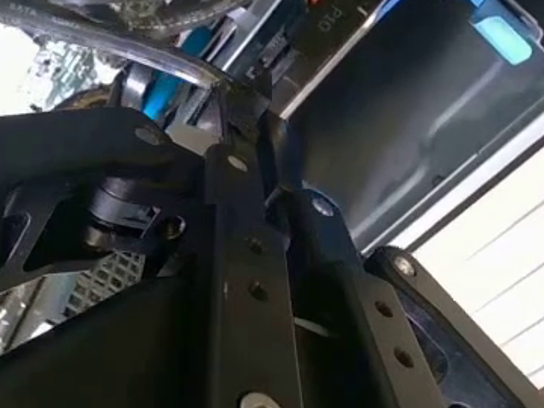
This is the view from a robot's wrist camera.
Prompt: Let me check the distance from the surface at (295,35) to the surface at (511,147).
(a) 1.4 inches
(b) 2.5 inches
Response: (b) 2.5 inches

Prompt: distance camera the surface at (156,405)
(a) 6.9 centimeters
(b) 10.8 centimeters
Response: (a) 6.9 centimeters

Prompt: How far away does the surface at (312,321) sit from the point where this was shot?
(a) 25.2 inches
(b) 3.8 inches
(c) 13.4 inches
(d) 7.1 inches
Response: (b) 3.8 inches

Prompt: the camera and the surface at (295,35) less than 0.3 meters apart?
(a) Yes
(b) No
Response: (a) Yes

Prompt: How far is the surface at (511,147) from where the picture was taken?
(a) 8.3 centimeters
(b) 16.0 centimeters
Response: (b) 16.0 centimeters

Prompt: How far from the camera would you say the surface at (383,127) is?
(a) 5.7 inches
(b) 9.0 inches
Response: (b) 9.0 inches

